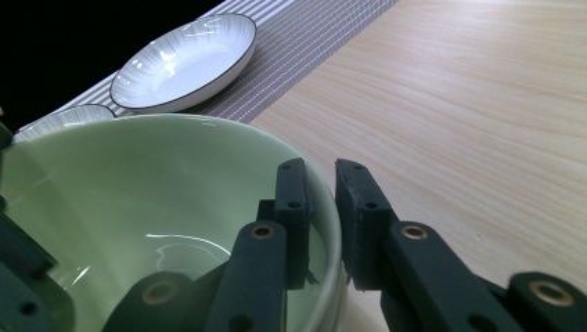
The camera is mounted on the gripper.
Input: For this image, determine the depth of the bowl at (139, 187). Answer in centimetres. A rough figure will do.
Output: 17 cm
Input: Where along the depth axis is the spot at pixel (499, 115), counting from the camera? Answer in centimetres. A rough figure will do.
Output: 21 cm
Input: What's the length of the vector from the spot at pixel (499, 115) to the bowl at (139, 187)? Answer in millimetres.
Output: 238 mm
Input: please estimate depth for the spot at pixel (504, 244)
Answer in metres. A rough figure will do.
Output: 0.16 m
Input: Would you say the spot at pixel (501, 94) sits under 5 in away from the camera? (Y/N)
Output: N
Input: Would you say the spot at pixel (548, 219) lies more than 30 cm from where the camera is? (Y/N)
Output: N
